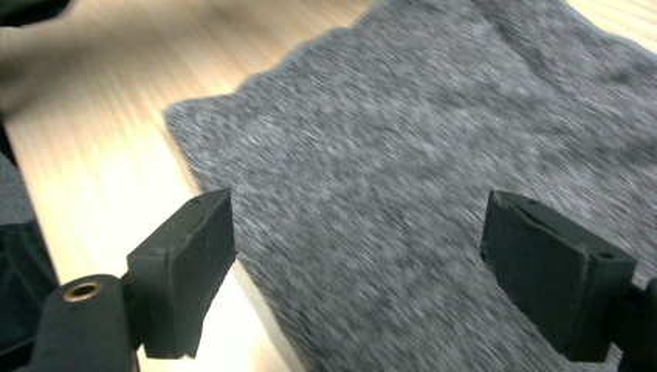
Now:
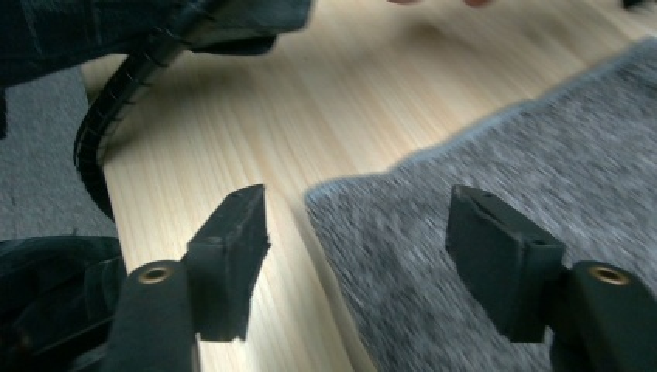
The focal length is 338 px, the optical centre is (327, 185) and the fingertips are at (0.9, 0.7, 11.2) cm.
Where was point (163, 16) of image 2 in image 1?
out of view
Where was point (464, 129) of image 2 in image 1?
[289, 52]
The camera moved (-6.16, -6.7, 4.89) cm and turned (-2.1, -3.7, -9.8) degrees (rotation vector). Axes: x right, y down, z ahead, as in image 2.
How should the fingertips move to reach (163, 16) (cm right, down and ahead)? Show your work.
Match in image 1: out of view, so can't triangulate
Depth: about 12.1 cm
Right of the camera = (x - centre x) * depth / focal length = (163 - 327) * 12.1 / 338 = -5.9 cm
Down from the camera = (y - centre y) * depth / focal length = (16 - 185) * 12.1 / 338 = -6.0 cm
From the fingertips = (right, down, depth) - fingertips = (-5.9, -6.0, 12.1) - (0.9, 0.7, 11.2) = (-6.8, -6.7, 0.9) cm
If I closed now, would that point be between the fingertips? no
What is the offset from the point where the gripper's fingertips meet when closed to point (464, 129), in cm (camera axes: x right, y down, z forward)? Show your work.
Match in image 1: (289, 52)
Lens distortion: small
With the camera's turn undone = (289, 52) rotated by (2.1, 3.7, 9.8) degrees = (335, 35)
Shift in x = 335 - 464 = -129 px
Pixels from centre = 335 - 327 = 8 px
Depth = (focal length * move right - pixels from centre * move ahead) / shift = (338 * (-6.16) - 8 * 4.89) / (-129) = (-2082.08 - 39.12) / (-129) = -2121.2 / (-129) = 16.4 cm
Right of the camera = (x - centre x) * depth / focal length = (464 - 327) * 16.4 / 338 = 6.6 cm
Down from the camera = (y - centre y) * depth / focal length = (129 - 185) * 16.4 / 338 = -2.7 cm
From the fingertips = (right, down, depth) - fingertips = (6.6, -2.7, 16.4) - (0.9, 0.7, 11.2) = (5.7, -3.4, 5.2) cm
If I closed now, would that point be between the fingertips? no
